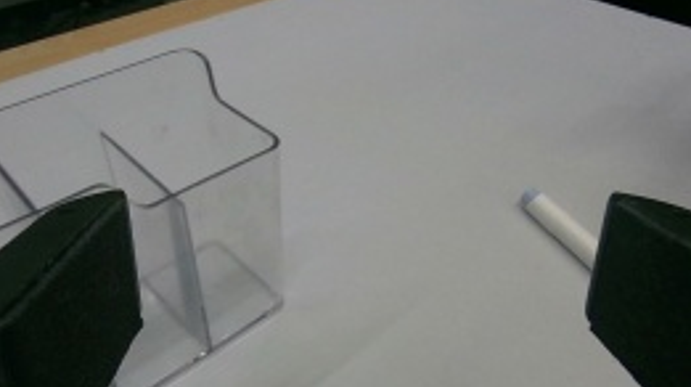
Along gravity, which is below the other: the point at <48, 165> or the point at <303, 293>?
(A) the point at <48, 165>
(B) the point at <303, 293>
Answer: B
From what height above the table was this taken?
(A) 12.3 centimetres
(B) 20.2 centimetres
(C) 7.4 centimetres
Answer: B
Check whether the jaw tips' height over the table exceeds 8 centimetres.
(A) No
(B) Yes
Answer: B
